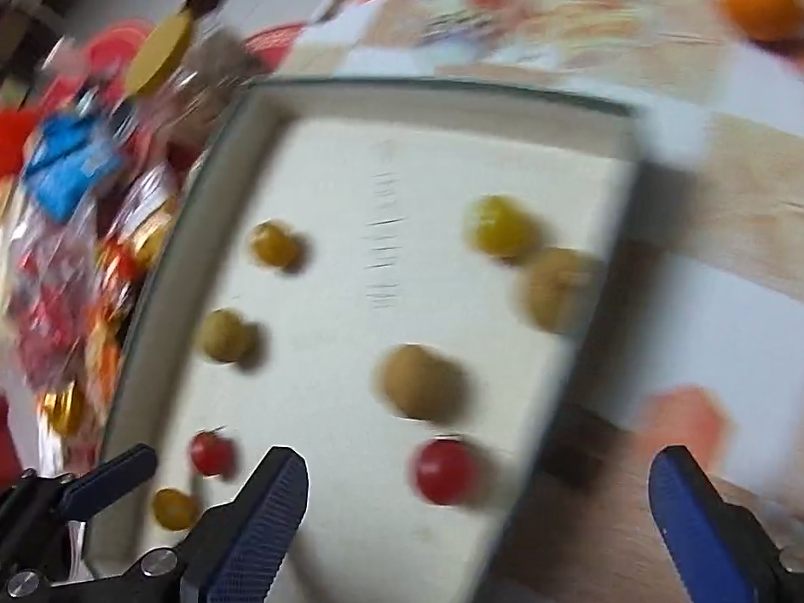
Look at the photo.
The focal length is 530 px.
> What's the dark red fruit near [444, 464]'s width? I need it in millimeters.
20 millimetres
> camera to the dark red fruit near [444, 464] distance pls
I need it in millimeters.
161 millimetres
> Can you see whether the white tray or the tan round fruit near [415, 379] is farther from the camera?
the white tray
> If you measured straight from the white tray near [373, 167] to the tan round fruit near [415, 379] with a ruler, what would you get? I need it in millimeters.
109 millimetres
